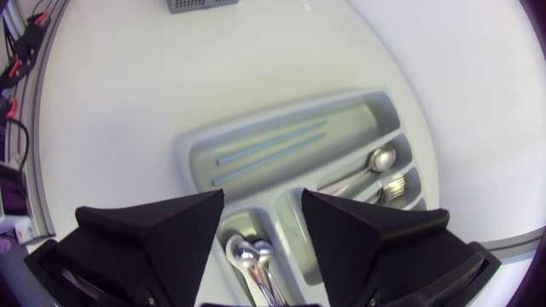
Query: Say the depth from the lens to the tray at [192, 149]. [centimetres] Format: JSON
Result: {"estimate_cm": 19.5}
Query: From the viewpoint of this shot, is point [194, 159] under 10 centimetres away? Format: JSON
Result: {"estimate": false}
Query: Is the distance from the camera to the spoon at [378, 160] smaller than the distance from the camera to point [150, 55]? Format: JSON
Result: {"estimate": false}
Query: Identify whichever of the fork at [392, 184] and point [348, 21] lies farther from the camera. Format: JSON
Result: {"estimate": "point [348, 21]"}
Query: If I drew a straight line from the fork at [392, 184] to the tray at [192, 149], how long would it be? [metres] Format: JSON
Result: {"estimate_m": 0.325}
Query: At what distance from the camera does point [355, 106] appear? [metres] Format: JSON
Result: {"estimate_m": 0.325}
